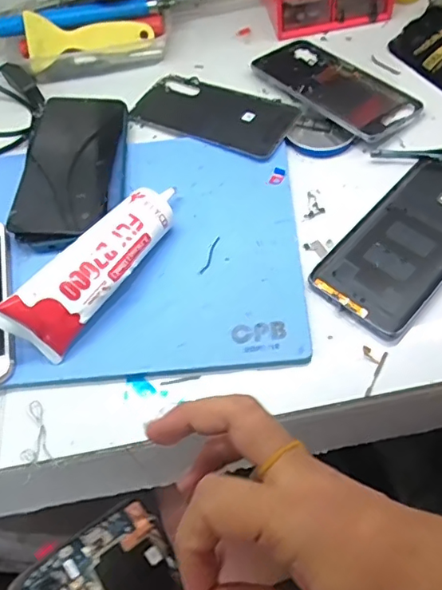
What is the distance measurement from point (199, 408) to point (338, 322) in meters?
0.138

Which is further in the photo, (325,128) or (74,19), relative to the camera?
(74,19)

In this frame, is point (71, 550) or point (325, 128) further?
point (325, 128)

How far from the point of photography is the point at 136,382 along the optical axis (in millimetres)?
366

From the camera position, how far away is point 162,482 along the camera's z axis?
0.444 m

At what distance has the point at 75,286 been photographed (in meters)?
0.363

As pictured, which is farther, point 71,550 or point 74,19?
point 74,19

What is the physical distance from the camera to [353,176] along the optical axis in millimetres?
433

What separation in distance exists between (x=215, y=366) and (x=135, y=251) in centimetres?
10.0

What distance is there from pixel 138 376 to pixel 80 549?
5.38 inches

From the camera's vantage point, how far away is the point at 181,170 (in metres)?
0.457

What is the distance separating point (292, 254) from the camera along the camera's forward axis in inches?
15.67

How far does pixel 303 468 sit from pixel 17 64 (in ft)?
1.653

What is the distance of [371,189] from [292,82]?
0.151 meters

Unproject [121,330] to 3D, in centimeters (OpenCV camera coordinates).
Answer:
(-7.1, 2.4, 38.5)

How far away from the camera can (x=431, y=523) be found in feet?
0.773

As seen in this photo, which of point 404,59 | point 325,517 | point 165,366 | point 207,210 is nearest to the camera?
point 325,517

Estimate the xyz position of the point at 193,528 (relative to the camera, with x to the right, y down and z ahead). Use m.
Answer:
(-0.011, 0.099, 0.235)

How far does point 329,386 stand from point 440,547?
147 millimetres

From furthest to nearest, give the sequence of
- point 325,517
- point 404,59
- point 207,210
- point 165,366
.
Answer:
point 404,59, point 207,210, point 165,366, point 325,517

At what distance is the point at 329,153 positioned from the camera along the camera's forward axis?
451mm

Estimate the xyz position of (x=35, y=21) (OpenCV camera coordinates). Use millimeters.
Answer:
(-188, -278, 526)

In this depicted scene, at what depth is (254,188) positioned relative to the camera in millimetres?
434
